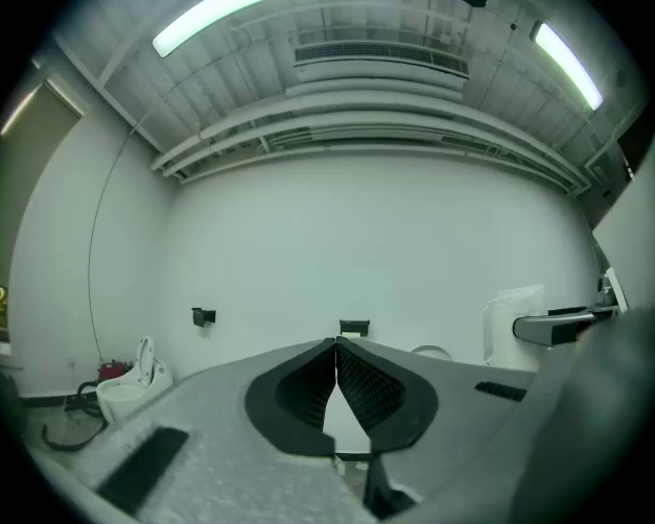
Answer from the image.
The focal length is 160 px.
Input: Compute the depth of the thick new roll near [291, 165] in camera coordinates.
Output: I can't spot any thick new roll.
